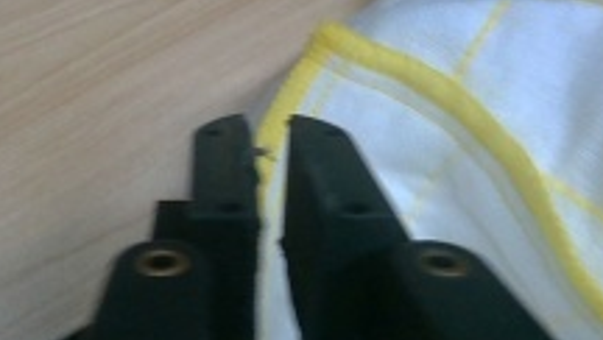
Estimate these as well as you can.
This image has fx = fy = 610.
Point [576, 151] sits 0.169 m from the camera.
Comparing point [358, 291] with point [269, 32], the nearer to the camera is point [358, 291].
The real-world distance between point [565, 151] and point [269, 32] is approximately 0.100 m.
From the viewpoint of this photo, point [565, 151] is 0.169 m away.
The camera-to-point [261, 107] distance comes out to 0.194 m.
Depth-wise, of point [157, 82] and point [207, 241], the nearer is point [207, 241].
